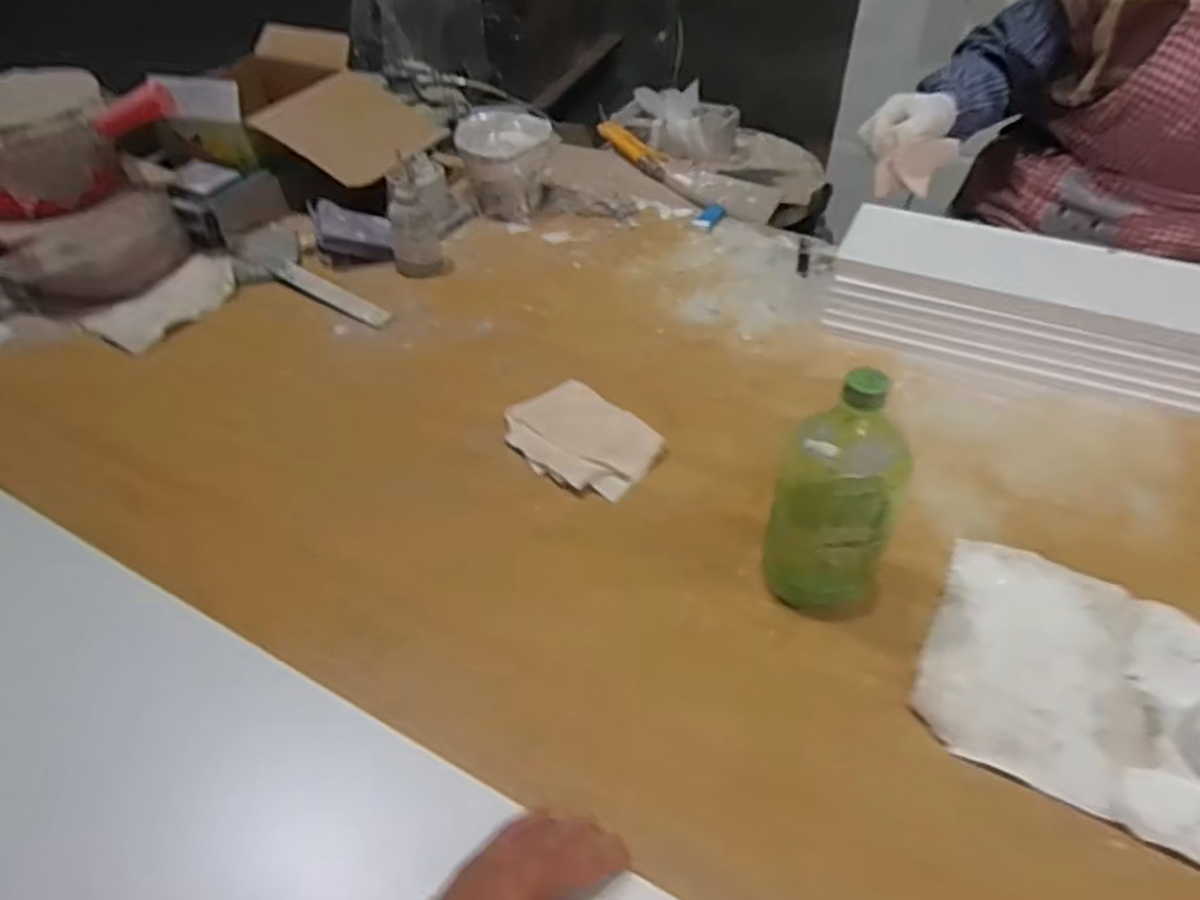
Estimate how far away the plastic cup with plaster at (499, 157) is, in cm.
114.4
